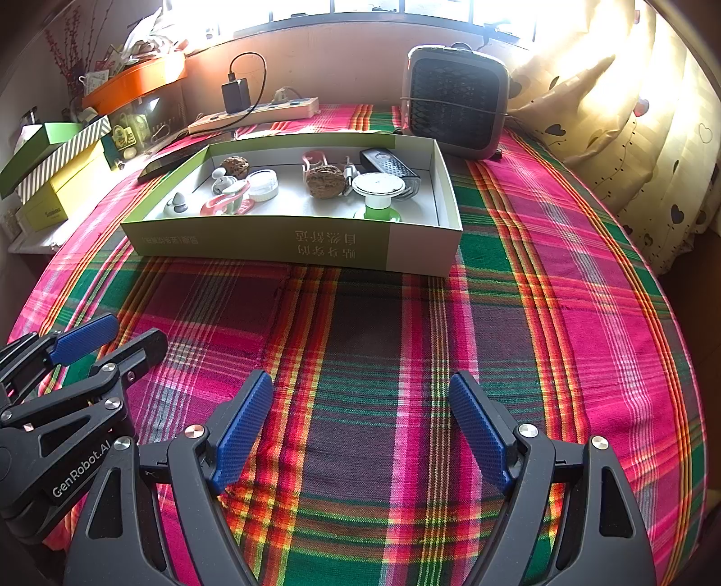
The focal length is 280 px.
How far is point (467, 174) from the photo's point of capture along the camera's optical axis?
249 millimetres

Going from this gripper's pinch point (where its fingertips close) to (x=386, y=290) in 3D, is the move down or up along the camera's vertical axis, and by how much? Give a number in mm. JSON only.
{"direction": "up", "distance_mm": 43}

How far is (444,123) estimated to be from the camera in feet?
0.801

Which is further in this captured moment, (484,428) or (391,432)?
(391,432)

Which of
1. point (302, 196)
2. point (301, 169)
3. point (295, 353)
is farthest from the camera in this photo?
point (301, 169)

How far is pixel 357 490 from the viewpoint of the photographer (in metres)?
0.092

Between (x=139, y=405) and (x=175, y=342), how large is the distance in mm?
43

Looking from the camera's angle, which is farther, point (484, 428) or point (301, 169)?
point (301, 169)

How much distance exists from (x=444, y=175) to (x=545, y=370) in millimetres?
143

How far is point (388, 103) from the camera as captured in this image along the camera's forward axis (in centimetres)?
46.5

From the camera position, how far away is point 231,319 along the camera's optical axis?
14.2cm

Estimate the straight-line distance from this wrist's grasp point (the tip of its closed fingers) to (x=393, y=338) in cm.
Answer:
2.5

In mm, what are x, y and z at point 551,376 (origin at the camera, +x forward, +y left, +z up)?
(118, -103, -39)

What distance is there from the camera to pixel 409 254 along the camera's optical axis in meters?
0.146

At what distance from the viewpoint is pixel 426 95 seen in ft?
0.751

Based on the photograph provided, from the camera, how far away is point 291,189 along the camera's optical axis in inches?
8.67

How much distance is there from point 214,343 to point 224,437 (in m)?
0.077

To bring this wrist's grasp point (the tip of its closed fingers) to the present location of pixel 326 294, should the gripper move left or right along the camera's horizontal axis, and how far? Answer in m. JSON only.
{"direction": "left", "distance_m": 0.019}

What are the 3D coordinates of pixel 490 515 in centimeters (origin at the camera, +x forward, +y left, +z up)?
(8.1, -5.5, -8.9)

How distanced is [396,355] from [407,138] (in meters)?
0.198

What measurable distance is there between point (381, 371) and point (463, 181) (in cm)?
20.8

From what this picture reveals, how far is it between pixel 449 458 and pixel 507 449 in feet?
0.140

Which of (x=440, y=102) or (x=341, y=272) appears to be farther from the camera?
(x=440, y=102)

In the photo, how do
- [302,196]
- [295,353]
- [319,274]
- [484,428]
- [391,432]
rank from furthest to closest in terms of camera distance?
[302,196], [319,274], [295,353], [391,432], [484,428]

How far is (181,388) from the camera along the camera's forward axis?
11.6 centimetres

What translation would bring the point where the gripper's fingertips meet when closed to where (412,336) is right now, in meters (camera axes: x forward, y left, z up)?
(0.007, -0.026, 0.020)

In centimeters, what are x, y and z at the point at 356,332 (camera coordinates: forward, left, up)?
(13.8, 0.1, -1.5)
